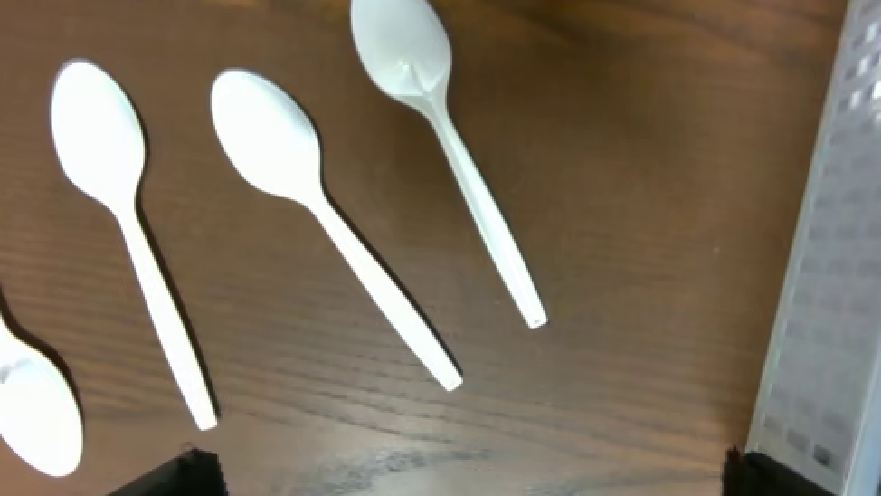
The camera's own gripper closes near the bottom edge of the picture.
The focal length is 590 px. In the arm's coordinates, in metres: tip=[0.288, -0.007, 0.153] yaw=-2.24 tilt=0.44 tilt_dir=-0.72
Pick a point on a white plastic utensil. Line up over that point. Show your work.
White plastic utensil: at (98, 140)
Going straight down, the gripper lands at: (456, 347)
Gap right in the picture ≈ -0.155 m
Gap up in the picture ≈ 0.089 m
Picture right, in the arm's axes = (cos(yaw), sin(yaw)) = (cos(-2.24), sin(-2.24)) = (-0.620, -0.784)
Picture up, in the arm's axes = (-sin(yaw), cos(yaw)) = (0.784, -0.620)
Move = gap right × picture right + gap up × picture up = -0.155 × (-0.620, -0.784) + 0.089 × (0.784, -0.620) = (0.166, 0.066) m
New position = tip + move = (0.288, -0.007) + (0.166, 0.066) = (0.454, 0.059) m
Length of the move = √(0.166² + 0.066²) = 0.179 m
Already lined up (within 0.02 m)? 0.179 ≥ 0.02, so no
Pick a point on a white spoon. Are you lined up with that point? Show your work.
White spoon: at (268, 136)
Going straight down, the gripper lands at: (456, 347)
Gap right in the picture ≈ -0.081 m
Gap up in the picture ≈ 0.091 m
Picture right, in the arm's axes = (cos(yaw), sin(yaw)) = (cos(-2.24), sin(-2.24)) = (-0.620, -0.784)
Picture up, in the arm's axes = (-sin(yaw), cos(yaw)) = (0.784, -0.620)
Move = gap right × picture right + gap up × picture up = -0.081 × (-0.620, -0.784) + 0.091 × (0.784, -0.620) = (0.122, 0.007) m
New position = tip + move = (0.288, -0.007) + (0.122, 0.007) = (0.410, 0.000) m
Length of the move = √(0.122² + 0.007²) = 0.122 m
Lined up (within 0.02 m)? 0.122 ≥ 0.02, so no
